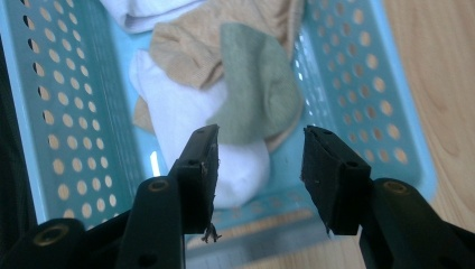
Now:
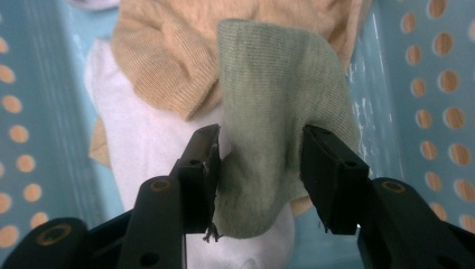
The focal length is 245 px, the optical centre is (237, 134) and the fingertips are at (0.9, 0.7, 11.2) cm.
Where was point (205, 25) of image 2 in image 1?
[205, 38]
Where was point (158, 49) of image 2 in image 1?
[179, 52]
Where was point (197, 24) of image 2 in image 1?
[201, 38]
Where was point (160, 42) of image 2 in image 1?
[179, 48]
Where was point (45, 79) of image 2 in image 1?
[102, 76]
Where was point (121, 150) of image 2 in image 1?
[158, 111]
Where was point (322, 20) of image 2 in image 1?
[274, 33]
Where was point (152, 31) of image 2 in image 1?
[174, 43]
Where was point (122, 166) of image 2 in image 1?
[159, 121]
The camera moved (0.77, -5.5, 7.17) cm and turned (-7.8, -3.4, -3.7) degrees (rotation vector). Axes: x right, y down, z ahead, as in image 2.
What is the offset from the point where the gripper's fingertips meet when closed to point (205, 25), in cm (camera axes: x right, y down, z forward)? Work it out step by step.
Same point in image 1: (205, 38)
Lens distortion: small
Without the rotation = (205, 38) rotated by (7.8, 3.4, 3.7) degrees = (226, -4)
Disparity in y = -4 - 25 = -29 px
Pixels from centre = -4 - 134 = -138 px
Depth = (focal length · move down - pixels from centre · move ahead) / disparity = (245 · (-5.5) - (-138) · 7.17) / (-29) = (-1347.5 - (-989.46)) / (-29) = -358.04 / (-29) = 12.3 cm
Right of the camera = (x - centre x) · depth / focal length = (205 - 237) · 12.3 / 245 = -1.6 cm
Down from the camera = (y - centre y) · depth / focal length = (25 - 134) · 12.3 / 245 = -5.5 cm
Offset = (right, down, depth) - fingertips = (-1.6, -5.5, 12.3) - (0.9, 0.7, 11.2) = (-2.5, -6.2, 1.1) cm
Between the fingers? no
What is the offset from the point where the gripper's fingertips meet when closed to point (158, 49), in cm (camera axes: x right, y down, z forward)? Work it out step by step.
Same point in image 1: (179, 52)
Lens distortion: small
Without the rotation = (179, 52) rotated by (7.8, 3.4, 3.7) degrees = (198, 11)
Disparity in x = 198 - 158 = 40 px
Pixels from centre = 198 - 237 = -39 px
Depth = (focal length · move right - pixels from centre · move ahead) / disparity = (245 · 0.77 - (-39) · 7.17) / 40 = (188.65 - (-279.63)) / 40 = 468.28 / 40 = 11.7 cm
Right of the camera = (x - centre x) · depth / focal length = (158 - 237) · 11.7 / 245 = -3.8 cm
Down from the camera = (y - centre y) · depth / focal length = (49 - 134) · 11.7 / 245 = -4.1 cm
Offset = (right, down, depth) - fingertips = (-3.8, -4.1, 11.7) - (0.9, 0.7, 11.2) = (-4.7, -4.8, 0.5) cm
Between the fingers? no
